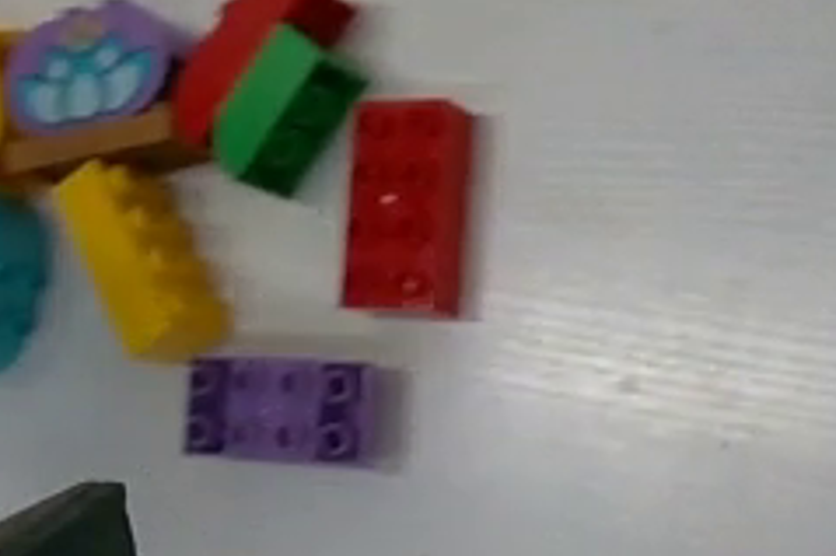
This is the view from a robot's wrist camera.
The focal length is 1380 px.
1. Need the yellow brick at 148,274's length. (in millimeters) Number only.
69
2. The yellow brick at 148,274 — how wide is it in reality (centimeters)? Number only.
3.3
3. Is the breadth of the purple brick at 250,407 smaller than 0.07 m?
Yes
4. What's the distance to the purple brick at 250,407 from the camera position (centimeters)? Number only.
41.7
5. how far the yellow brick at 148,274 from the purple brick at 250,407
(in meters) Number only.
0.052
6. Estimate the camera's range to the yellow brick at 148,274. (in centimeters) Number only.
41.9
